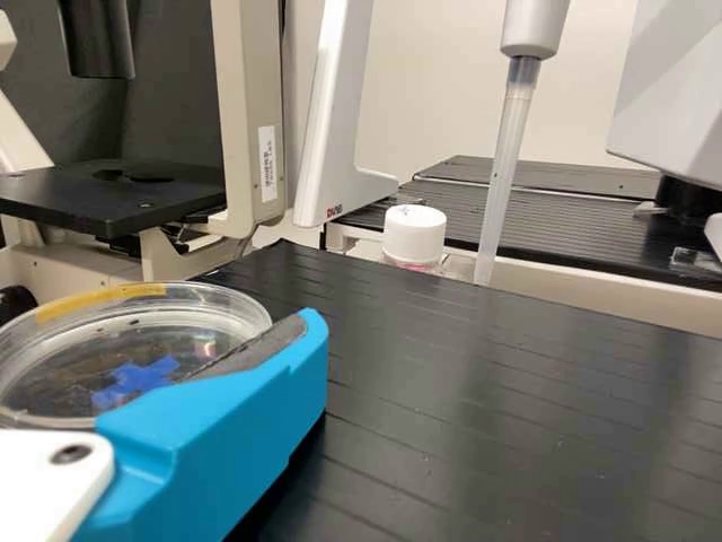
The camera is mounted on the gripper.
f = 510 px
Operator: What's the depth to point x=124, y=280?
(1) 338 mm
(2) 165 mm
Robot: 1
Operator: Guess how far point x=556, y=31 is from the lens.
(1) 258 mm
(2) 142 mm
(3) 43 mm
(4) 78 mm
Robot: 1
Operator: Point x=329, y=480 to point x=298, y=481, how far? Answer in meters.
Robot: 0.009 m
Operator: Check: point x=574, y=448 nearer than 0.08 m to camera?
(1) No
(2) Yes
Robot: 1
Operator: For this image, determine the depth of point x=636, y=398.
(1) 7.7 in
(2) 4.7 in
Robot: 1
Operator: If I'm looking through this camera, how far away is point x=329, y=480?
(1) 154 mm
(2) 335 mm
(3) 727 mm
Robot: 1
